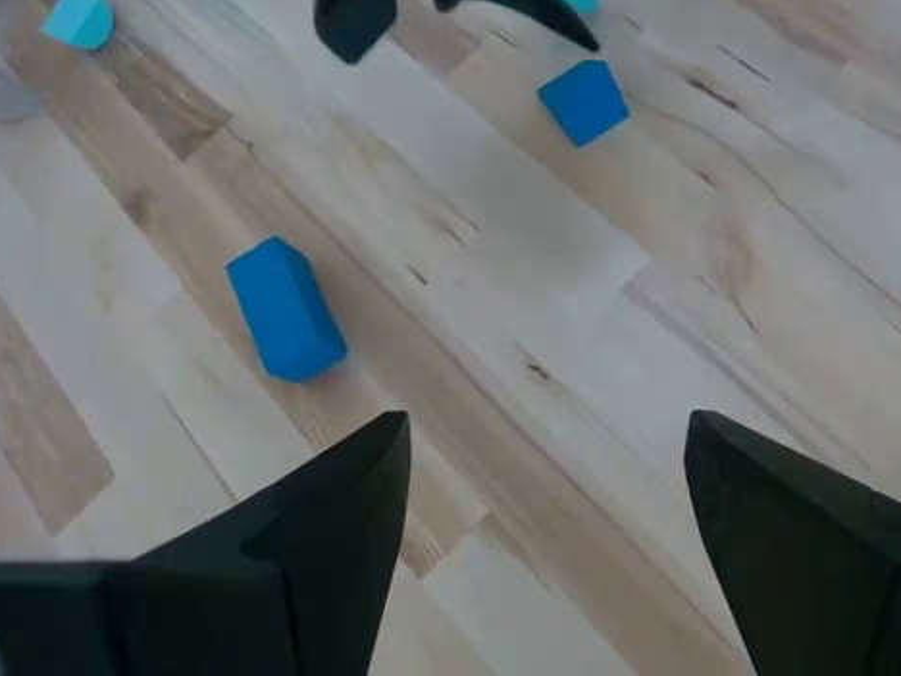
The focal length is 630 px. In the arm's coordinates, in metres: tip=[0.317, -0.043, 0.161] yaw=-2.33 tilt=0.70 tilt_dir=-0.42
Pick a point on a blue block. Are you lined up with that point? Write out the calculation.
Blue block: at (299, 339)
Where the gripper would land if lowered vertically: (624, 493)
Gap right in the image ≈ -0.136 m
Gap up in the image ≈ 0.066 m
Image right, in the arm's axes = (cos(yaw), sin(yaw)) = (cos(-2.33), sin(-2.33)) = (-0.688, -0.725)
Image up, in the arm's axes = (-sin(yaw), cos(yaw)) = (0.725, -0.688)
Move = gap right × image right + gap up × image up = -0.136 × (-0.688, -0.725) + 0.066 × (0.725, -0.688) = (0.141, 0.053) m
Goal = tip + move = (0.317, -0.043) + (0.141, 0.053) = (0.458, 0.010) m
Distance to move = √(0.141² + 0.053²) = 0.151 m
Lined up (within 0.02 m)? 0.151 ≥ 0.02, so no
